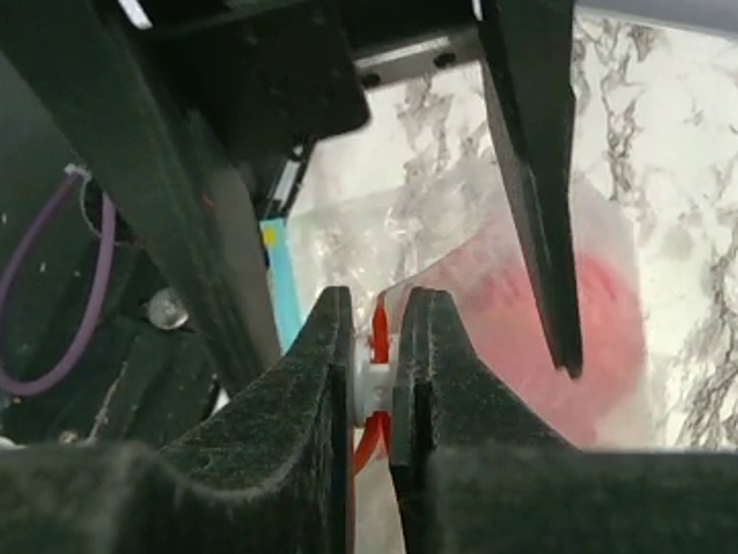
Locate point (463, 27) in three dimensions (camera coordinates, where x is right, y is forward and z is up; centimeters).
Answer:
(2.2, 18.2, 5.8)

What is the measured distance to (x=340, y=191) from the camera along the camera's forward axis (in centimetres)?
58.6

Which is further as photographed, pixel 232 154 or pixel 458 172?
pixel 458 172

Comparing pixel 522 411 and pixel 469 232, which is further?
pixel 469 232

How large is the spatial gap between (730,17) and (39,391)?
1.951 feet

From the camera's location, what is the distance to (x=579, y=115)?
1.963 feet

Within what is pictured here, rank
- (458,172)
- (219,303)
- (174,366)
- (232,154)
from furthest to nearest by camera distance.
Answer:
(458,172) > (174,366) > (232,154) > (219,303)

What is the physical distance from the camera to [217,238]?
0.159 meters

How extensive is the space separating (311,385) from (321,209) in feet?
1.597

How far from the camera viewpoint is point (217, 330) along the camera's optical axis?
0.160 m

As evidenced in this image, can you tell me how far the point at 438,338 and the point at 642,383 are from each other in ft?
1.401

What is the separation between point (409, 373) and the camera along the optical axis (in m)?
0.103

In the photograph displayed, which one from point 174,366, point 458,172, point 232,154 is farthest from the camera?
point 458,172

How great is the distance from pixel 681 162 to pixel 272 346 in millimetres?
476

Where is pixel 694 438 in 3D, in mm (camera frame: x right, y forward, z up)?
(199, 489, -99)

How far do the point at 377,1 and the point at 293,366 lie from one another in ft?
0.318

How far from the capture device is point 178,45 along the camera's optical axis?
171mm

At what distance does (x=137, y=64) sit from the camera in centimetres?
14.5

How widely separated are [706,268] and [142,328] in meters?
0.381

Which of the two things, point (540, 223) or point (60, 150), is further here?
point (60, 150)

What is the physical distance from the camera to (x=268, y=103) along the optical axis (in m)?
0.191

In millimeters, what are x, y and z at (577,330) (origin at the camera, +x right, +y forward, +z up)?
(43, 164, -11)

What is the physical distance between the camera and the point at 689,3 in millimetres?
646
